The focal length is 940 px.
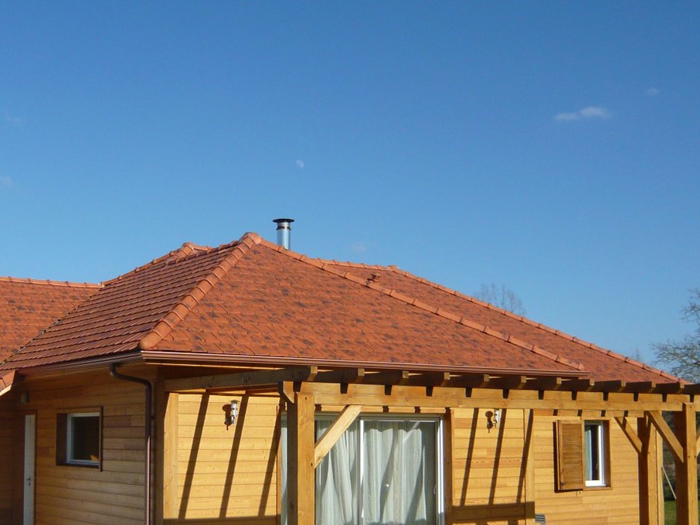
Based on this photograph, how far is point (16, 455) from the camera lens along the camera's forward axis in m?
14.5

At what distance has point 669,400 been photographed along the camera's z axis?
1223 centimetres

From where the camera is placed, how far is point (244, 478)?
1113 centimetres

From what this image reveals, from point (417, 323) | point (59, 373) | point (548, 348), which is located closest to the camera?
point (59, 373)

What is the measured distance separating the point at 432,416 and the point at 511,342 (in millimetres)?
2560

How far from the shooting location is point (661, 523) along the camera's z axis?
1943 centimetres

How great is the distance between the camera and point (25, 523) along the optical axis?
1415 centimetres

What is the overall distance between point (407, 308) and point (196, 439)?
5.04 meters

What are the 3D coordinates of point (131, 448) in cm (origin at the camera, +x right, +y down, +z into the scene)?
(-261, 222, 1101)

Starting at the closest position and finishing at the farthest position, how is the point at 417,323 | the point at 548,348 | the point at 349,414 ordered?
1. the point at 349,414
2. the point at 417,323
3. the point at 548,348

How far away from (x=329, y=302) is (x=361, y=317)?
20.9 inches

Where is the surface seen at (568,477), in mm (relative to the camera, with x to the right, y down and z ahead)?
(3852, 3822, 16944)

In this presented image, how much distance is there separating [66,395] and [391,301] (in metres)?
5.23

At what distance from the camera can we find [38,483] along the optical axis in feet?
44.3

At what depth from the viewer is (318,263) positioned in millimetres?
15569

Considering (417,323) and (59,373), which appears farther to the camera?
(417,323)

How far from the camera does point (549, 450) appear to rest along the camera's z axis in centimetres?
1675

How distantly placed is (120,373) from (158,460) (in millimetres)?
1112

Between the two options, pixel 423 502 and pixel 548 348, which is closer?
pixel 423 502

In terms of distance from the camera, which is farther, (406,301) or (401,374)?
(406,301)

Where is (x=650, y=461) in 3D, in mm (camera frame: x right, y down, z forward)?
(5597, 3732, 18037)

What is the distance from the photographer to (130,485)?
35.9 ft

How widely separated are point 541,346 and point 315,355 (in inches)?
268
